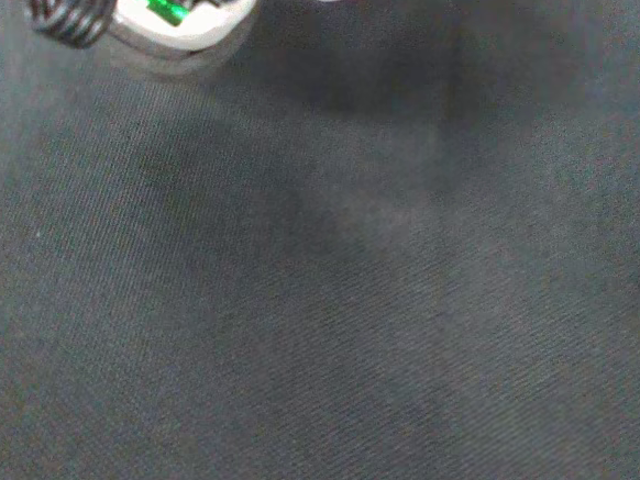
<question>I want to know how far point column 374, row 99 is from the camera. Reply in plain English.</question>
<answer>Around 14.1 centimetres.</answer>
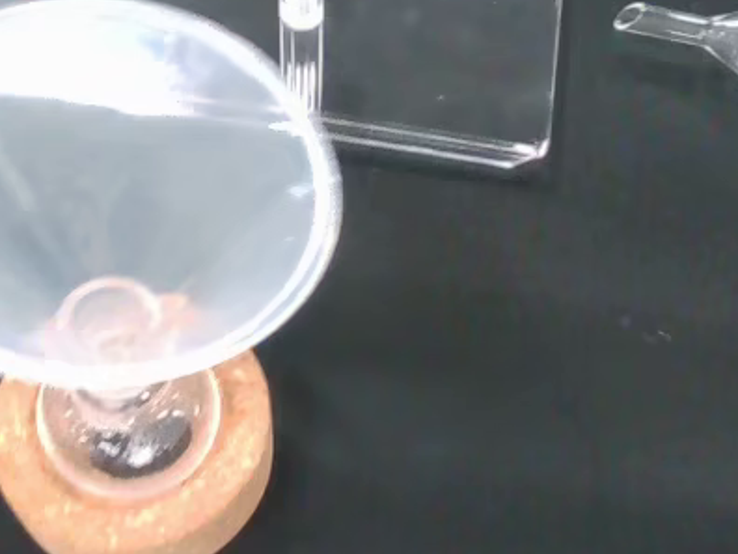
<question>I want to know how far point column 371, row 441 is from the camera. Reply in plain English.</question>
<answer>Around 37.3 centimetres.</answer>
